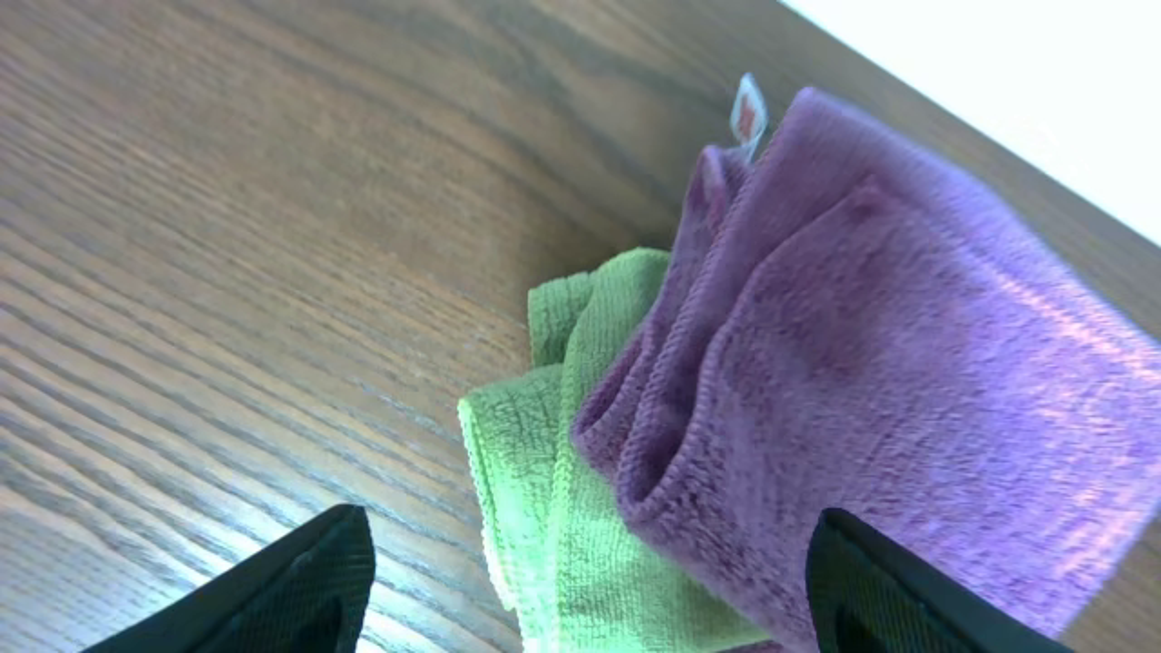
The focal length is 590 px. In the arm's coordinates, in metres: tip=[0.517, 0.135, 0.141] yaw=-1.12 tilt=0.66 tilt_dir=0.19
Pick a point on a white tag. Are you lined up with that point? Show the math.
White tag: at (748, 116)
Where the gripper would land, going straight down: (530, 492)
Error right in the image ≈ 0.065 m
Error up in the image ≈ 0.116 m
Image right, in the arm's axes = (cos(yaw), sin(yaw)) = (cos(-1.12), sin(-1.12)) = (0.436, -0.900)
Image up, in the arm's axes = (-sin(yaw), cos(yaw)) = (0.900, 0.436)
Move = error right × image right + error up × image up = 0.065 × (0.436, -0.900) + 0.116 × (0.900, 0.436) = (0.133, -0.008) m
Goal = tip + move = (0.517, 0.135) + (0.133, -0.008) = (0.650, 0.127) m
Length of the move = √(0.133² + (-0.008)²) = 0.133 m
Lined up (within 0.02 m)? 0.133 ≥ 0.02, so no
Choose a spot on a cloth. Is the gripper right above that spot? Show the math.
Cloth: at (880, 370)
Where the gripper would land, going straight down: (530, 492)
Error right in the image ≈ 0.085 m
Error up in the image ≈ 0.032 m
Image right, in the arm's axes = (cos(yaw), sin(yaw)) = (cos(-1.12), sin(-1.12)) = (0.436, -0.900)
Image up, in the arm's axes = (-sin(yaw), cos(yaw)) = (0.900, 0.436)
Move = error right × image right + error up × image up = 0.085 × (0.436, -0.900) + 0.032 × (0.900, 0.436) = (0.066, -0.063) m
Goal = tip + move = (0.517, 0.135) + (0.066, -0.063) = (0.583, 0.072) m
Length of the move = √(0.066² + (-0.063)²) = 0.091 m
Lined up (within 0.02 m)? 0.091 ≥ 0.02, so no
